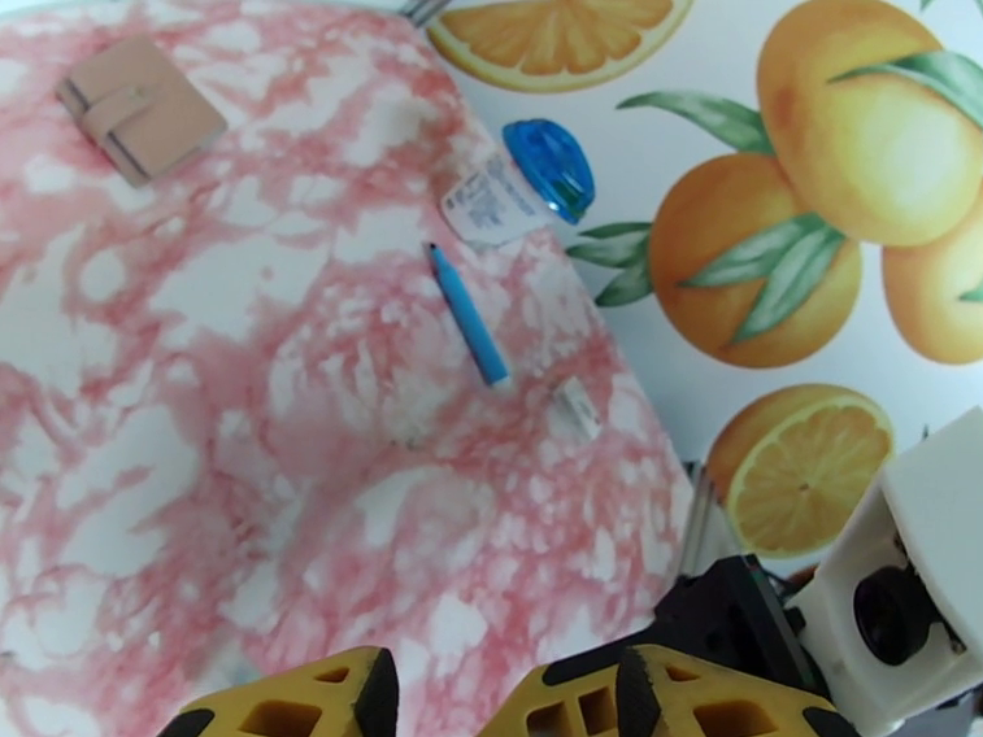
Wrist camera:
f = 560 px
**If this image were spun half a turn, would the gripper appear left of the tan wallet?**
yes

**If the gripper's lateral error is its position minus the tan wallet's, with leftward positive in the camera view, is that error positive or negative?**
negative

